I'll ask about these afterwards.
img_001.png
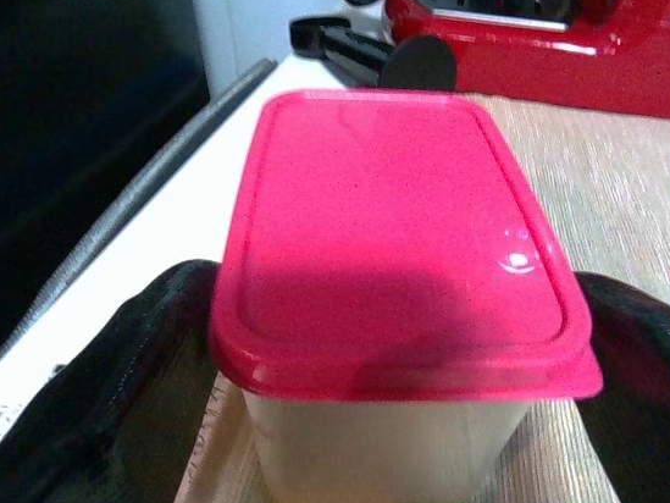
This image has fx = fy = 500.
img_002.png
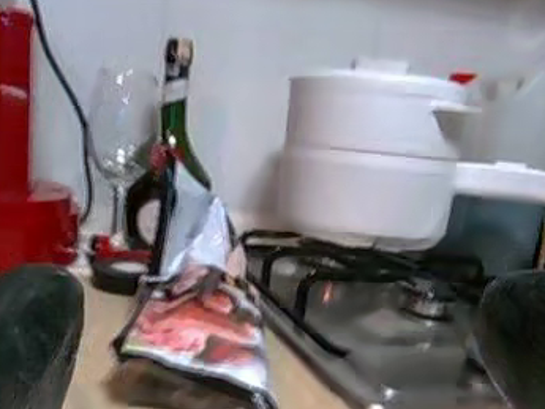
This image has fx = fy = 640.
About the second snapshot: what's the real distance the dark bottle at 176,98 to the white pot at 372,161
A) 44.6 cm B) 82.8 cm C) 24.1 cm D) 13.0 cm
C
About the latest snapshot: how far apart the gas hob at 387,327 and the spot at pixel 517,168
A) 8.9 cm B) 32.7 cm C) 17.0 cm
B
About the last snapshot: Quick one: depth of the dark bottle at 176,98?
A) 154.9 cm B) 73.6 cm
B
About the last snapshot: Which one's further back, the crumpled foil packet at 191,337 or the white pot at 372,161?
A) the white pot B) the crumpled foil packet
A
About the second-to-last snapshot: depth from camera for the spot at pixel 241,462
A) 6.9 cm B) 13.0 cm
B
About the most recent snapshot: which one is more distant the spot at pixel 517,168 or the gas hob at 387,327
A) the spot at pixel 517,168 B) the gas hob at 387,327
A
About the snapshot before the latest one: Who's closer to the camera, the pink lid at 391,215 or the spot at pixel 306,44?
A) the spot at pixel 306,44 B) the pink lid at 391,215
B
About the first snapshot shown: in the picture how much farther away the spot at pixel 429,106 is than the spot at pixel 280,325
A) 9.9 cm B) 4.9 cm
B
